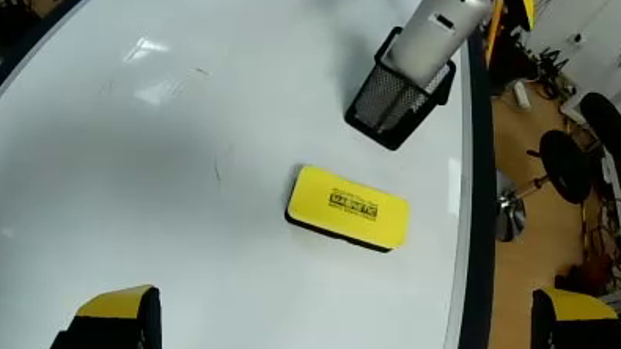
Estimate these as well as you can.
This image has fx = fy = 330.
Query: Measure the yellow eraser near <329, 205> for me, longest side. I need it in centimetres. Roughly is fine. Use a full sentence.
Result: In real life, the yellow eraser near <329, 205> is about 11 centimetres long.
